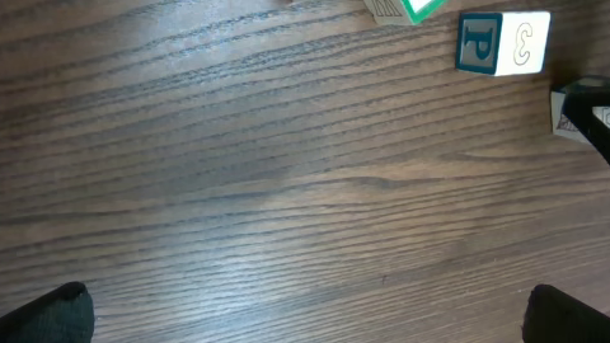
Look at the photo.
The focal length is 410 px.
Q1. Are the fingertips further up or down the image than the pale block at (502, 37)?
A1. down

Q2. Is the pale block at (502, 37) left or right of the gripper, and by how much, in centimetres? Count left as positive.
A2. -9.5

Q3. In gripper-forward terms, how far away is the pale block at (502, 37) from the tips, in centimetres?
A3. 12.9

